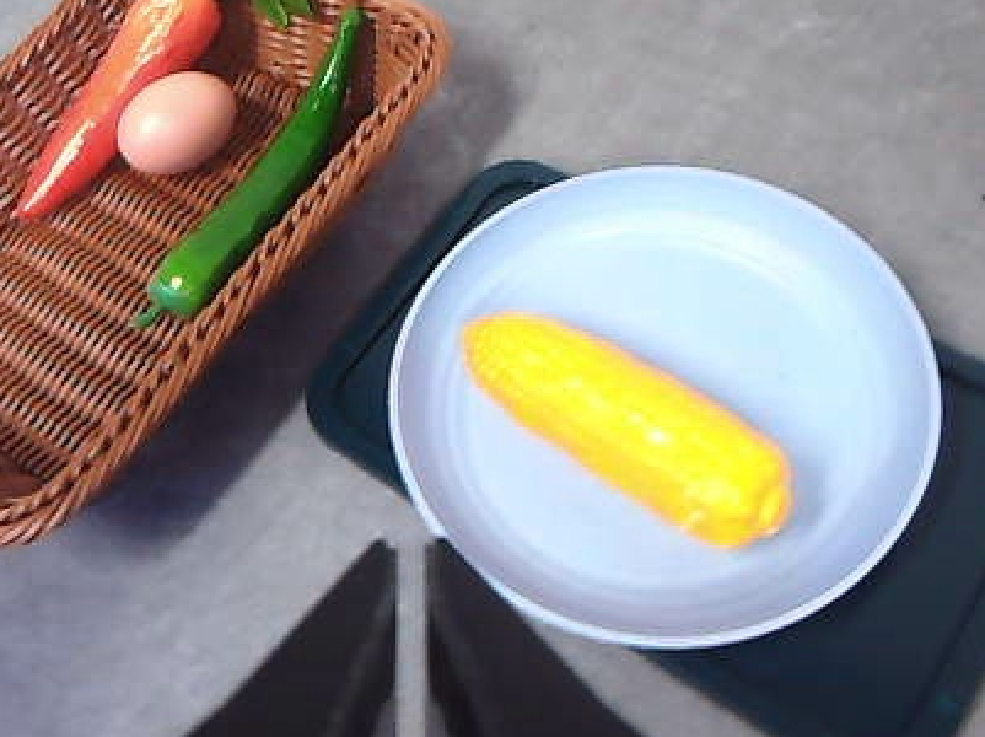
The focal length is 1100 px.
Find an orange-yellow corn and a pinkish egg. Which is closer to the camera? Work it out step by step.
Orange-yellow corn: at (625, 423), depth ≈ 38.8 cm
Pinkish egg: at (178, 121), depth ≈ 50.6 cm
Comparison: 38.8 < 50.6
Closer to the camera: orange-yellow corn
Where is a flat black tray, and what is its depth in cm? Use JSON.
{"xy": [976, 558], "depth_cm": 38.8}
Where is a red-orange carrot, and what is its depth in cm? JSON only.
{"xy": [121, 87], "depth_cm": 52.1}
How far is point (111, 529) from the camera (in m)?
0.458
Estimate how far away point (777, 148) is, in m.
0.500
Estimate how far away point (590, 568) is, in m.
0.407
